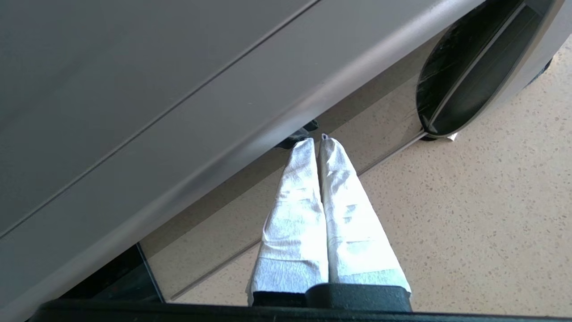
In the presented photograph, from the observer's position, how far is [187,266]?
15.60 inches

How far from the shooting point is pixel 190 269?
1.292ft

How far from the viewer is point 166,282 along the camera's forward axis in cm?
40.0
